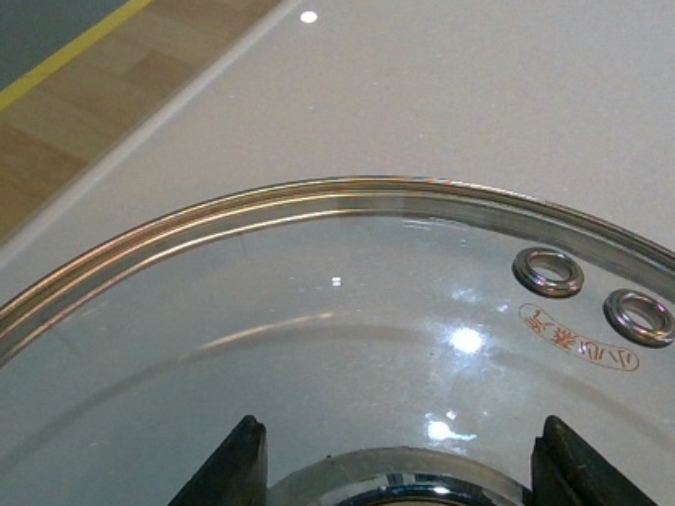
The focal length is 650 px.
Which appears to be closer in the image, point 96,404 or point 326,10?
point 96,404

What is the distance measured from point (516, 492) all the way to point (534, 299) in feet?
0.289

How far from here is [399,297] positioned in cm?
17.3

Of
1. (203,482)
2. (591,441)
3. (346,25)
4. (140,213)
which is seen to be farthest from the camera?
(346,25)

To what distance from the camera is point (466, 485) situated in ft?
0.262

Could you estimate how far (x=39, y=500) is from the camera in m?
0.150

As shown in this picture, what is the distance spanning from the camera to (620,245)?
0.165m

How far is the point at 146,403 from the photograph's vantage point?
16.6 centimetres

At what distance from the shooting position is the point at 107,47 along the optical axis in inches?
64.36

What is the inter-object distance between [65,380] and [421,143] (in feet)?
0.475

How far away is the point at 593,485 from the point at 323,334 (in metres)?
0.103

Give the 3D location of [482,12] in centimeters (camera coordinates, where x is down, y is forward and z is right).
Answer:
(-10.7, 29.5, 6.4)

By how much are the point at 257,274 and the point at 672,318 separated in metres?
0.106

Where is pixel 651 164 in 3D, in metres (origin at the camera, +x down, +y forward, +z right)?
(-0.031, 0.233, 0.112)

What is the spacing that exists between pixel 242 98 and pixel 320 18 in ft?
0.205

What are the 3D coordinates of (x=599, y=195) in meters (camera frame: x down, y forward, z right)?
(-0.019, 0.222, 0.089)

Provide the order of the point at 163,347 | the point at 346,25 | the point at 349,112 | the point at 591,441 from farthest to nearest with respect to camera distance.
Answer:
the point at 346,25
the point at 349,112
the point at 163,347
the point at 591,441

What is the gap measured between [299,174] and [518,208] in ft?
0.276

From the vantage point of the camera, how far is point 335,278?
17.7cm

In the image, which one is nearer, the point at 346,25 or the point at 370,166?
the point at 370,166

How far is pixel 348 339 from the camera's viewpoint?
174 millimetres

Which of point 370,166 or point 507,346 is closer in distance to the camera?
point 507,346

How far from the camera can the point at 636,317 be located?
15.5 centimetres
